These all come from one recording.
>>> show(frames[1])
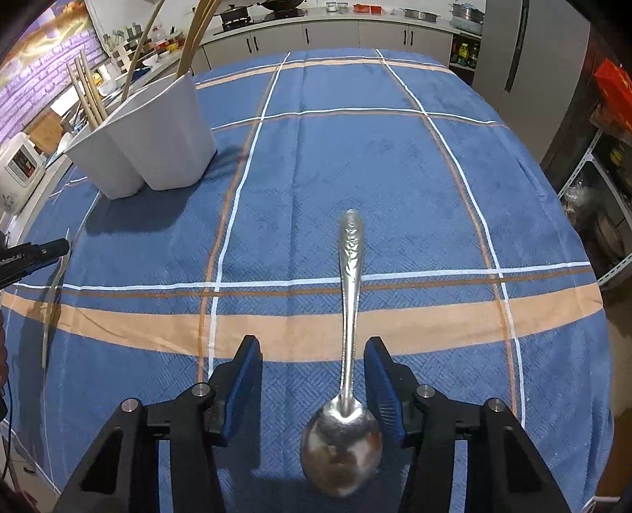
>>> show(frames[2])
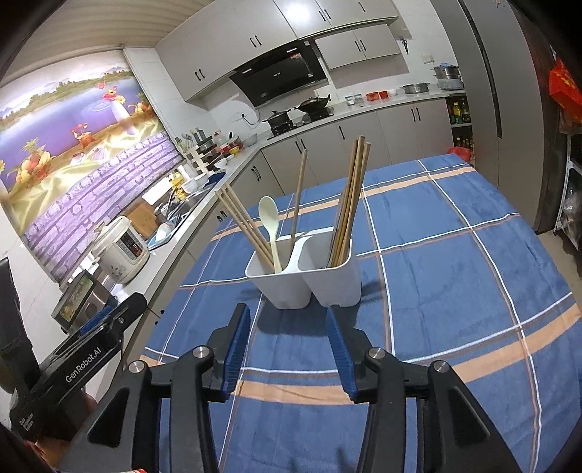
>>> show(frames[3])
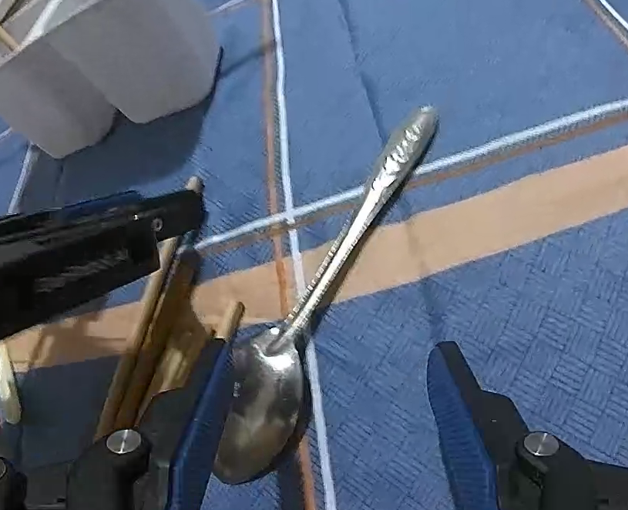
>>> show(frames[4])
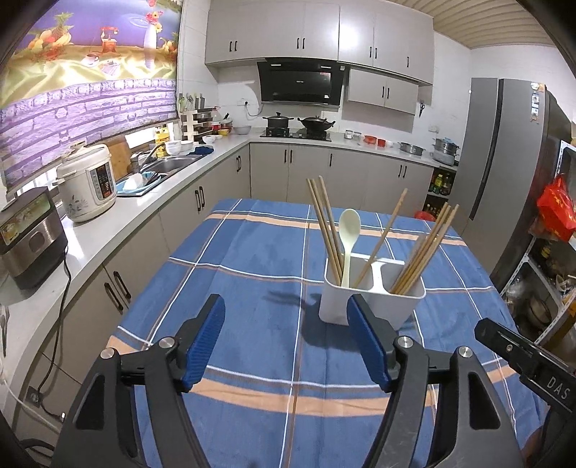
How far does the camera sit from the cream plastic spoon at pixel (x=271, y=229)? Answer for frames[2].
About 35.3cm from the camera.
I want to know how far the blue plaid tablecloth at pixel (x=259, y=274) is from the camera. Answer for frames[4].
Estimated at 42.3cm.
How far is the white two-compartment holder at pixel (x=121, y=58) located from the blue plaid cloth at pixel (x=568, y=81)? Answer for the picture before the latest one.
About 22.3cm, straight-line.
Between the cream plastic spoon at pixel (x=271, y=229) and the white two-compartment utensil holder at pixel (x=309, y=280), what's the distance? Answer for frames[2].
Looks like 11.3cm.
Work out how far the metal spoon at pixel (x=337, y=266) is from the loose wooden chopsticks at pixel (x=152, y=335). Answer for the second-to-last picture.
Somewhere around 8.8cm.
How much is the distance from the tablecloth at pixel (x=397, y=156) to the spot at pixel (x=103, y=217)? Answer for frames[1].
Roughly 30.8cm.
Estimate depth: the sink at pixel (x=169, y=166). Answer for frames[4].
Close to 117.6cm.
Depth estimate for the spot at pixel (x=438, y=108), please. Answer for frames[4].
About 193.3cm.
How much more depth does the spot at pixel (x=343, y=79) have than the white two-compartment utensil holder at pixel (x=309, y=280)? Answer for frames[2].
Looks like 156.0cm.
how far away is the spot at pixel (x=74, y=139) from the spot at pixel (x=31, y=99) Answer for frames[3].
Somewhere around 4.5cm.
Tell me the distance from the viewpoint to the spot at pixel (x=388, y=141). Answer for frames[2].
Approximately 178.8cm.
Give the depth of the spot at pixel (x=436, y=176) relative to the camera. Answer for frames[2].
I'd estimate 43.9cm.
